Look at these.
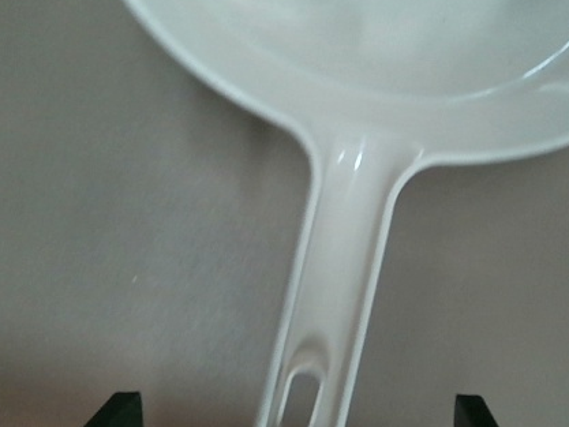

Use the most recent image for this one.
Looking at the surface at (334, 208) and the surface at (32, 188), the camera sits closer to the surface at (334, 208).
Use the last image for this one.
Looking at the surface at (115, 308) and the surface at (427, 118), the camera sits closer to the surface at (427, 118).
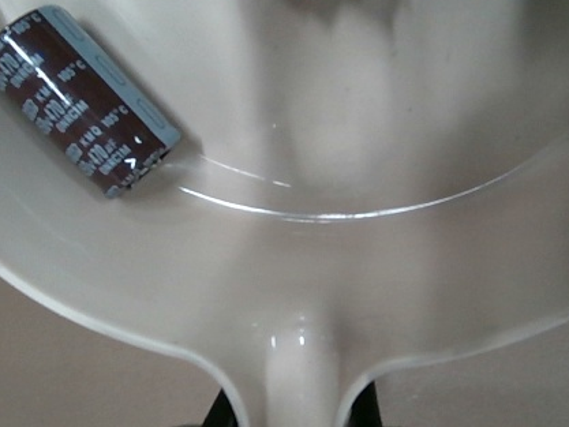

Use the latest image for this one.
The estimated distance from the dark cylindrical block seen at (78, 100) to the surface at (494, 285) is 12.6cm.
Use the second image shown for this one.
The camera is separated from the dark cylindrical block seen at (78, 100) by 15.5cm.
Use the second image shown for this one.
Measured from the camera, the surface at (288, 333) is 13.7cm away.
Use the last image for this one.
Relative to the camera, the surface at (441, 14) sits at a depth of 15.1cm.
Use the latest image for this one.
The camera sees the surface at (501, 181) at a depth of 16.2cm.
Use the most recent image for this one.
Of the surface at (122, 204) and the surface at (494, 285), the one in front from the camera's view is the surface at (494, 285).
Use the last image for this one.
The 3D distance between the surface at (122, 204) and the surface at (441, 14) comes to 11.0cm.
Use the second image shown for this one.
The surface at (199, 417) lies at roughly 23.2cm from the camera.
